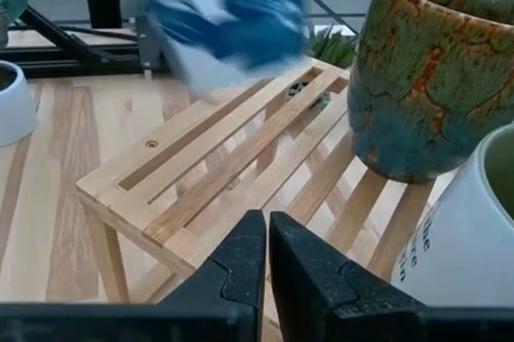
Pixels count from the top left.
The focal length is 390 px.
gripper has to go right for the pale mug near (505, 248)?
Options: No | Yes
Yes
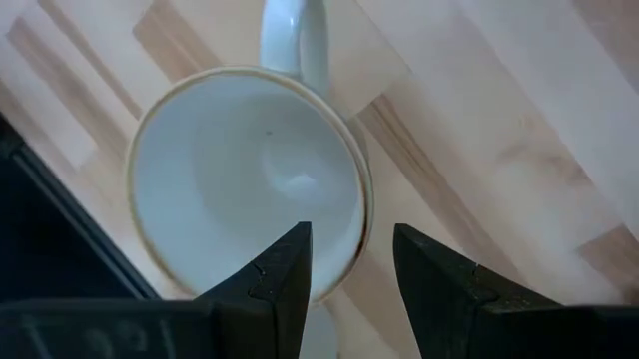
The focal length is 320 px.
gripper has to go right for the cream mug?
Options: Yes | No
No
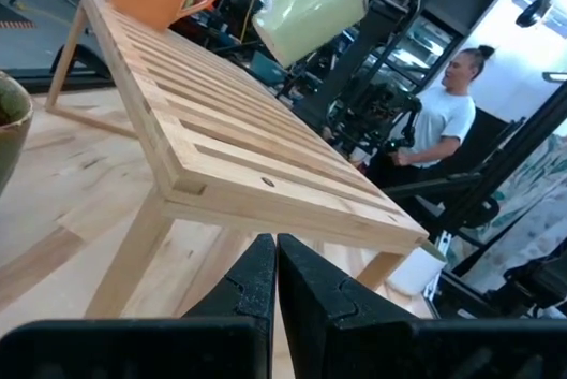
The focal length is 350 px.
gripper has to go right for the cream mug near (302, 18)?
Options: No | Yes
Yes
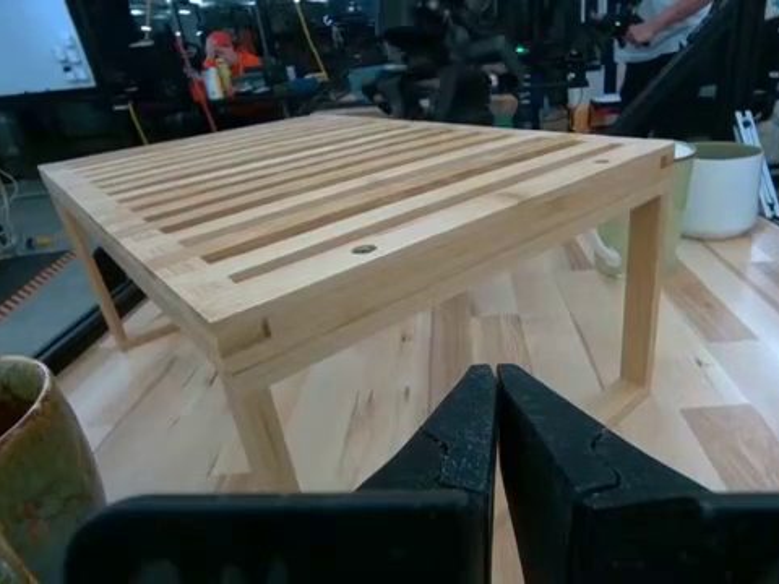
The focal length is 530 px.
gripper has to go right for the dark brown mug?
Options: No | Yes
No
